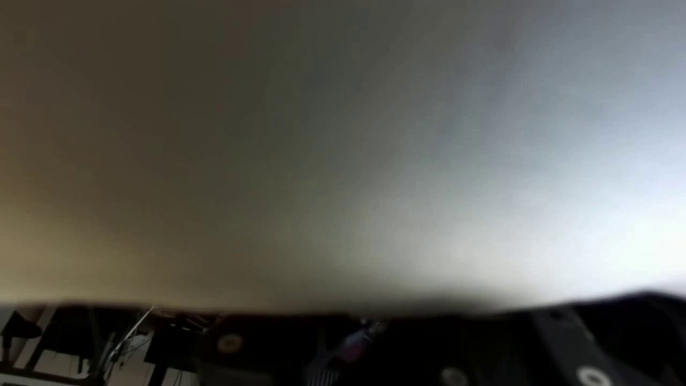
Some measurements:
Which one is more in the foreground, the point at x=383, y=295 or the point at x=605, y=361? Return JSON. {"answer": "point at x=605, y=361"}
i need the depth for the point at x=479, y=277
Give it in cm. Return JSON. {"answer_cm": 9.4}
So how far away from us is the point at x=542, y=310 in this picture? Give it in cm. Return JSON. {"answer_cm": 9.0}
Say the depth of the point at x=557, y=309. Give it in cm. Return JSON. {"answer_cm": 9.1}
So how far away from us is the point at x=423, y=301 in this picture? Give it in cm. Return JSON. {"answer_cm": 9.1}
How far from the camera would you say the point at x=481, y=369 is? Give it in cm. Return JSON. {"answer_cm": 7.4}
